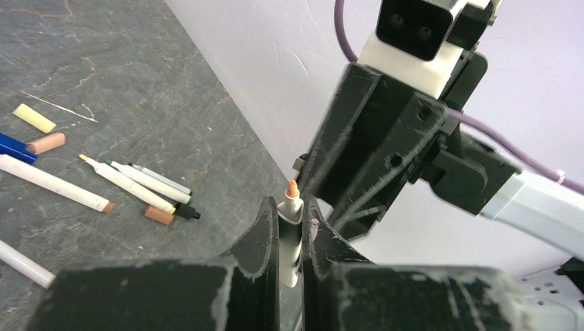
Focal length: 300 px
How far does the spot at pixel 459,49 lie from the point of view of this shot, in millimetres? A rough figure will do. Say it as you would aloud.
One hundred eighty-two millimetres
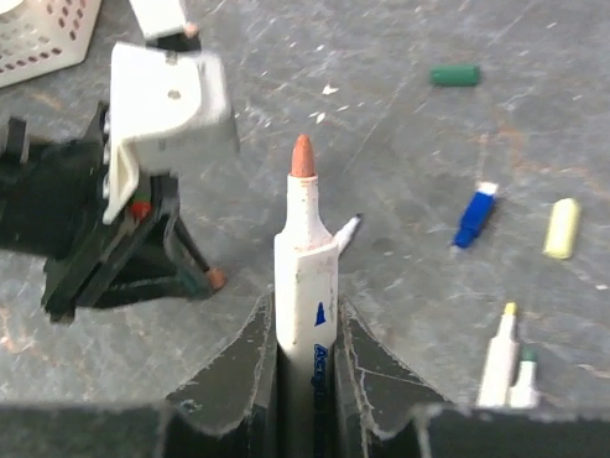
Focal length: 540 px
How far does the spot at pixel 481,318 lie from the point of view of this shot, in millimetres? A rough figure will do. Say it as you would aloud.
Two hundred eighty-one millimetres
